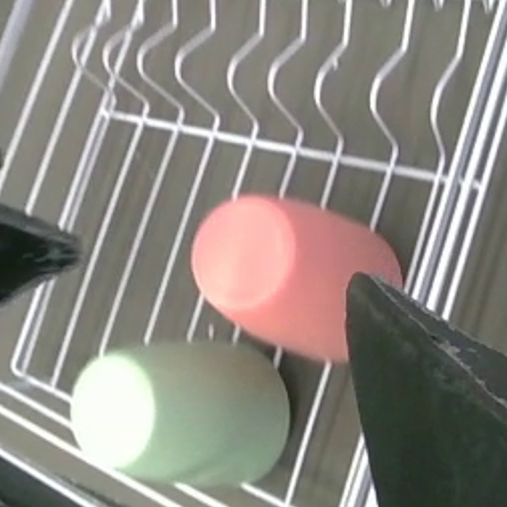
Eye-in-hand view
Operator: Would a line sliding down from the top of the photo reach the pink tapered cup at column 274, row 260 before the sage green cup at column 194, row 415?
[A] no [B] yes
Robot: [B] yes
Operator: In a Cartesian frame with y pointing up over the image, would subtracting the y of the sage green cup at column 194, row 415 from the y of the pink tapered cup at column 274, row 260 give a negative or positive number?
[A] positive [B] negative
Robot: [A] positive
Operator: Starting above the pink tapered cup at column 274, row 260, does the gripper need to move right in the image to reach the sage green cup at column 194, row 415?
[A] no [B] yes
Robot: [A] no
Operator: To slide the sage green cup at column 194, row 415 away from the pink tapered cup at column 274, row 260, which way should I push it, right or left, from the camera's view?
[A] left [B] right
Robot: [A] left
